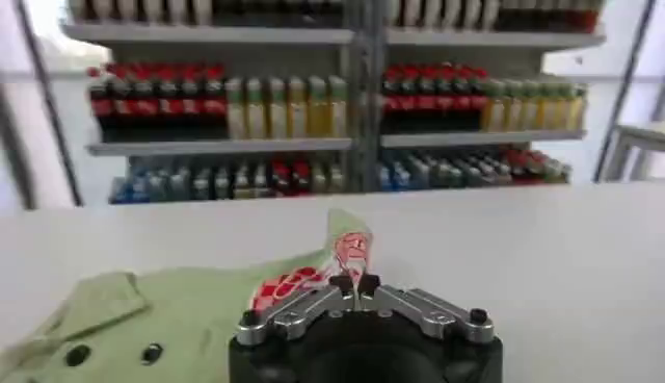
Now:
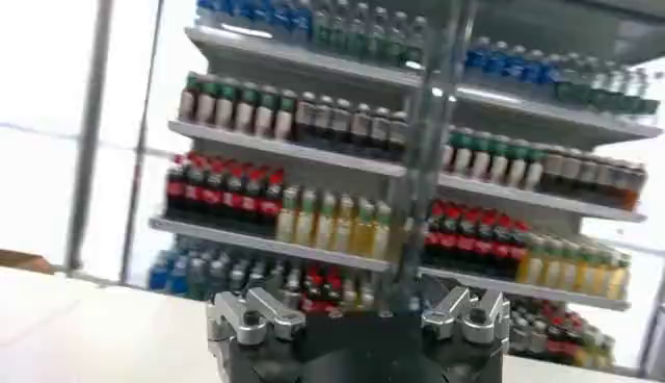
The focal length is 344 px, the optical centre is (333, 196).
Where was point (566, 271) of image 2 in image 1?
[528, 110]
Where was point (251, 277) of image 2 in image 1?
[216, 182]
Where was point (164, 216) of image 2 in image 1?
[103, 141]
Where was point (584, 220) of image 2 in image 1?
[545, 55]
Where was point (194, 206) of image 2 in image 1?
[131, 122]
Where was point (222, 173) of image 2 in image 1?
[151, 79]
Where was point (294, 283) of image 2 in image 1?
[261, 179]
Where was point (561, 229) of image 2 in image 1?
[521, 69]
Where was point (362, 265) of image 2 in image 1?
[325, 147]
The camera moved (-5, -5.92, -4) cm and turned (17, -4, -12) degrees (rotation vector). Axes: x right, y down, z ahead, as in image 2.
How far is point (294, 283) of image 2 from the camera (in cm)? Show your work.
Match in image 1: (261, 179)
Lens distortion: small
Corrected for the turn = (261, 179) rotated by (-17, 4, 12) degrees = (279, 269)
Parallax in x = 279 - 294 = -15 px
Pixels from centre = 279 - 333 = -54 px
Depth = (focal length · move right - pixels from centre · move ahead) / parallax = (344 · (-5) - (-54) · (-4)) / (-15) = (-1720 - 216) / (-15) = -1936 / (-15) = 129.1 cm
